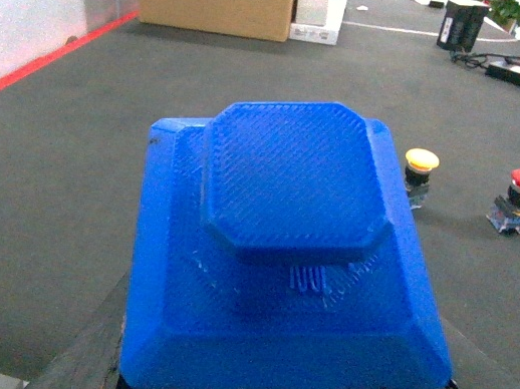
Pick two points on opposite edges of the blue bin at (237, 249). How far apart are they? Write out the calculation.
True size ≈ 4.7 cm
Endpoints: (135, 249), (420, 249)
Size in pixels = 420 - 135 = 285 px
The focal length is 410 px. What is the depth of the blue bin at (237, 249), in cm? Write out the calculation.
Depth = focal length × true size / size in pixels = 410 × 4.7 / 285 = 6.8 cm
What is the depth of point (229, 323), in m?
0.060
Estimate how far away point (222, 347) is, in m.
0.060
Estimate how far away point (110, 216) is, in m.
0.508
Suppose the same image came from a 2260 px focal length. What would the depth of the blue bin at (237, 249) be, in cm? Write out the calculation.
Depth = focal length × true size / size in pixels = 2260 × 4.7 / 285 = 37.3 cm
